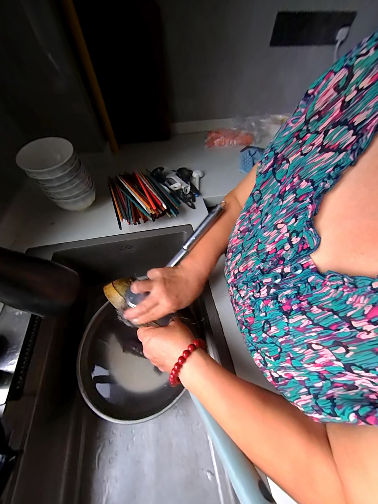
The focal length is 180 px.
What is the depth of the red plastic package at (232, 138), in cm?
82.7
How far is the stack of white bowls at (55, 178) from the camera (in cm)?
49.0
